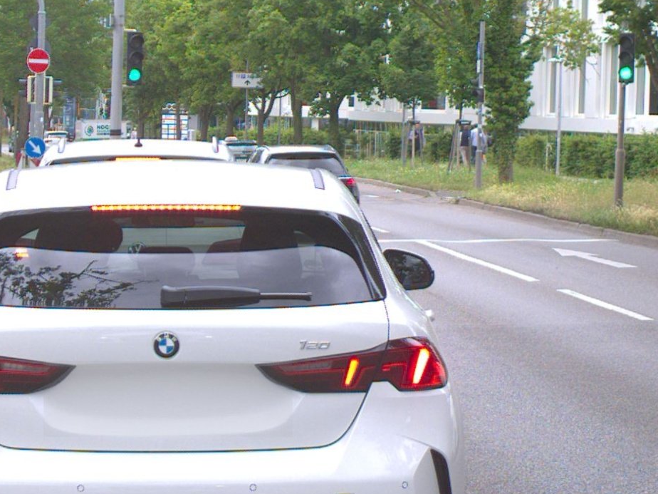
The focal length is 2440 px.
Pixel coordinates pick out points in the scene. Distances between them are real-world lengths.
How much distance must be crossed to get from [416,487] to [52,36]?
58631 millimetres

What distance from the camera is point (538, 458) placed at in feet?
40.1

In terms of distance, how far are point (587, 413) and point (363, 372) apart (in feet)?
25.1

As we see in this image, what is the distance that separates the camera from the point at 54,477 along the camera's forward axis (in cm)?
678

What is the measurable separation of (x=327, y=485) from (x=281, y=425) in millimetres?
208

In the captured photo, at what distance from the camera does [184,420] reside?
6.79 m

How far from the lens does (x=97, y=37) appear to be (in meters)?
67.8

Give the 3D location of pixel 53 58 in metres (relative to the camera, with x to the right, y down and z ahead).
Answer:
(-6.66, -4.50, 58.54)

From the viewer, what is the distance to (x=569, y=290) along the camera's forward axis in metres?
26.1

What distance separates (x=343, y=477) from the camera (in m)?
6.81

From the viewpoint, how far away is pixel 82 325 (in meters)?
6.80

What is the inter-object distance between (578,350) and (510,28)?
1853 inches

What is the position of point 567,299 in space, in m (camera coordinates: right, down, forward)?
(2.41, 0.52, 24.83)

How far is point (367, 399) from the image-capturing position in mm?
7004

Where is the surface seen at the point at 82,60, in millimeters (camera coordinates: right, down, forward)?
(-6757, -5090, 66640)

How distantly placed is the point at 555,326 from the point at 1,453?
1447cm

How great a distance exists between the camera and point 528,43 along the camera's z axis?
6579 centimetres

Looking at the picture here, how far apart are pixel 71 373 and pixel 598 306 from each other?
17.3 metres
